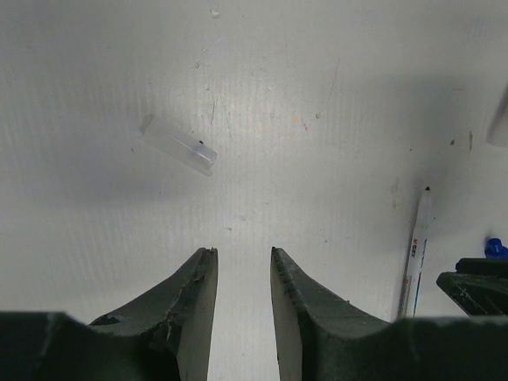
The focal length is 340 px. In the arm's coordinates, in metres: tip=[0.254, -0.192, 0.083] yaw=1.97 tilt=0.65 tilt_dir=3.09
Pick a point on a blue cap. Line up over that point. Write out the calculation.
Blue cap: pixel (496, 250)
Going straight down, the gripper lands at: (210, 211)
Offset right in the picture ≈ 0.239 m
Offset up in the picture ≈ -0.052 m
Picture right, in the arm's axes = (cos(yaw), sin(yaw)) = (cos(1.97), sin(1.97)) = (-0.389, 0.921)
Picture up, in the arm's axes = (-sin(yaw), cos(yaw)) = (-0.921, -0.389)
Move = offset right × picture right + offset up × picture up = 0.239 × (-0.389, 0.921) + (-0.052) × (-0.921, -0.389) = (-0.045, 0.240) m
New position = tip + move = (0.254, -0.192) + (-0.045, 0.240) = (0.209, 0.048) m
Length of the move = √((-0.045)² + 0.240²) = 0.244 m
Lined up before moving (within 0.02 m)? 0.244 ≥ 0.02, so no
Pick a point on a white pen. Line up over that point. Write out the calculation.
White pen: pixel (412, 280)
Going straight down, the gripper lands at: (210, 211)
Offset right in the picture ≈ 0.165 m
Offset up in the picture ≈ -0.073 m
Picture right, in the arm's axes = (cos(yaw), sin(yaw)) = (cos(1.97), sin(1.97)) = (-0.389, 0.921)
Picture up, in the arm's axes = (-sin(yaw), cos(yaw)) = (-0.921, -0.389)
Move = offset right × picture right + offset up × picture up = 0.165 × (-0.389, 0.921) + (-0.073) × (-0.921, -0.389) = (0.003, 0.180) m
New position = tip + move = (0.254, -0.192) + (0.003, 0.180) = (0.257, -0.012) m
Length of the move = √(0.003² + 0.180²) = 0.180 m
Lined up before moving (within 0.02 m)? 0.180 ≥ 0.02, so no
